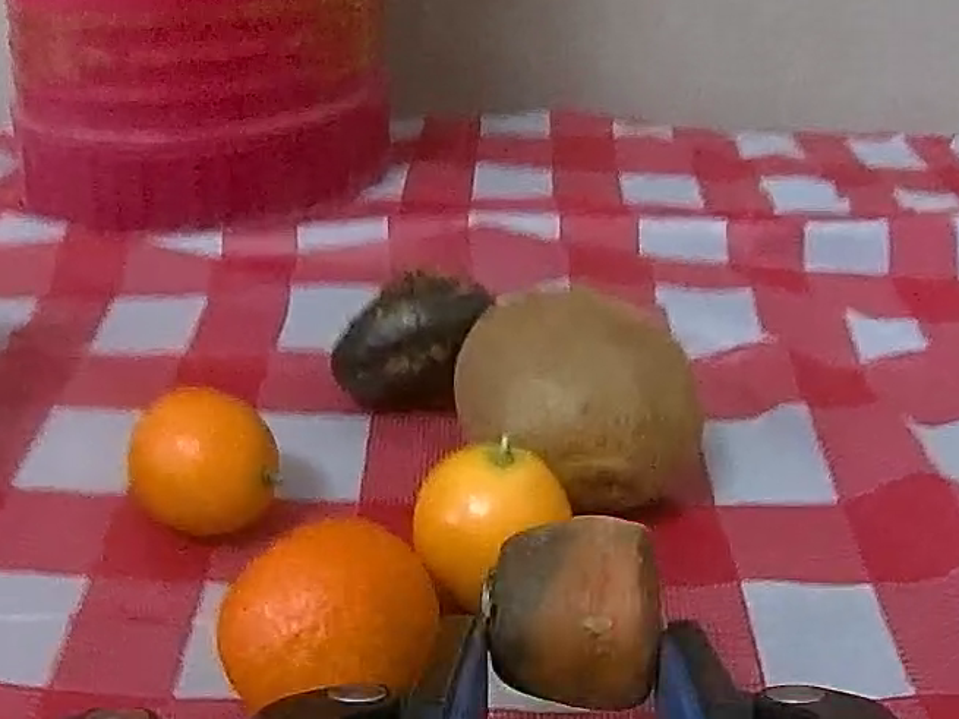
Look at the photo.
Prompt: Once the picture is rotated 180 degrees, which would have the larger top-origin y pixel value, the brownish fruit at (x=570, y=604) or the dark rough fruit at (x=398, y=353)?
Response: The dark rough fruit

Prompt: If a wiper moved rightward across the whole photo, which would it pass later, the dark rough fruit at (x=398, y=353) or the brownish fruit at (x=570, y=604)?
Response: The brownish fruit

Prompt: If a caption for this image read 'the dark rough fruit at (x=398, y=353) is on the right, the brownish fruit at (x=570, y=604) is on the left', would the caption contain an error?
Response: Yes

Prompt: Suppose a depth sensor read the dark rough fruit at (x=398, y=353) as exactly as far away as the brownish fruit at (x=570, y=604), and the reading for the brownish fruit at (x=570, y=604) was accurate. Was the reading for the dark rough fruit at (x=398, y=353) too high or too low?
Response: Too low

